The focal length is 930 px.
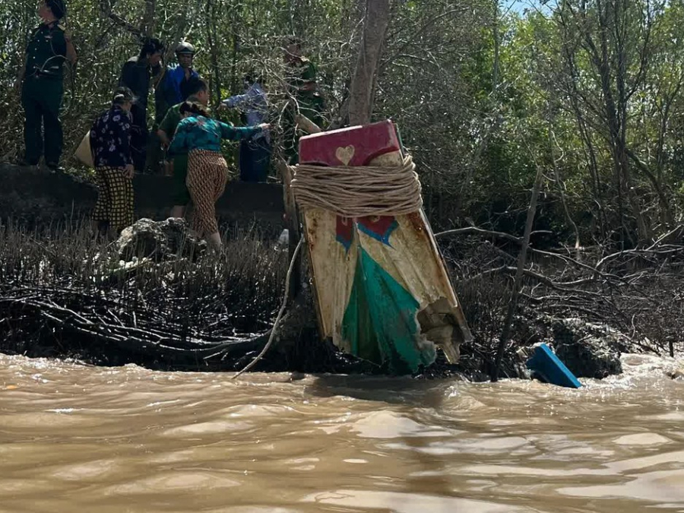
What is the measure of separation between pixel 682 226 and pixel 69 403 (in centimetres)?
810

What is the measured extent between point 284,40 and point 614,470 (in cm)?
791

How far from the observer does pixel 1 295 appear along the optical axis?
22.6 feet

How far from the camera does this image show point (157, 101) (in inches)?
437

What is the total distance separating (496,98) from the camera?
66.5ft

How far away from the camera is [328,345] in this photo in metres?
6.13

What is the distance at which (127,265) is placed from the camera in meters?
7.09

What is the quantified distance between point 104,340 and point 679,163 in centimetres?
1408

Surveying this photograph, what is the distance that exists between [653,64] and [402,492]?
1702 cm

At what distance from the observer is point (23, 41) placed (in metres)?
13.5

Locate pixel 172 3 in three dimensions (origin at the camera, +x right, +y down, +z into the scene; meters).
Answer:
(-2.63, -3.96, 14.62)

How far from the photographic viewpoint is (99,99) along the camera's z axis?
1393 cm

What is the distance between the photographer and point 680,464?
3.10m

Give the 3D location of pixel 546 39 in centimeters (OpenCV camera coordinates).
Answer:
(408, -434, 1823)

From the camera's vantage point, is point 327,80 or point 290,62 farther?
point 327,80

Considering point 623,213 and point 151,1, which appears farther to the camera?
point 623,213

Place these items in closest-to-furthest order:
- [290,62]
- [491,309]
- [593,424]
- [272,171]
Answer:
[593,424] < [491,309] < [290,62] < [272,171]

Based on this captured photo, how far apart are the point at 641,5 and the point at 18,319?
1374 centimetres

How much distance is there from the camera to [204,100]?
9.26 meters

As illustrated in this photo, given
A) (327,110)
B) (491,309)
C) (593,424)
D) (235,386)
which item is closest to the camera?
(593,424)

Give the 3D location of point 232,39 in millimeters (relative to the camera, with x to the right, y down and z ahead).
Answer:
(-1848, -3713, 15917)

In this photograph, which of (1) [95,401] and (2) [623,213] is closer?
(1) [95,401]

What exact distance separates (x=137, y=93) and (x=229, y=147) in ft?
14.7
